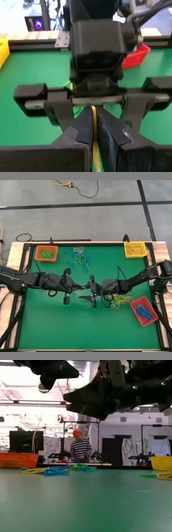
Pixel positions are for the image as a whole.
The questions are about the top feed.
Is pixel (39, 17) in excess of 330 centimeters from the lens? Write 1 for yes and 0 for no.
0
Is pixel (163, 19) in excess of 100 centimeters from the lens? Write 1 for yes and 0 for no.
1
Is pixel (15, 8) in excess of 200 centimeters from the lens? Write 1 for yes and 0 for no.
1
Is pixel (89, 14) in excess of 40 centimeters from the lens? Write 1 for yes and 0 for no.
0
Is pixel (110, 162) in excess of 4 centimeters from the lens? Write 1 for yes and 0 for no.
1
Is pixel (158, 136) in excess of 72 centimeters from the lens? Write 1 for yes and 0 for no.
0
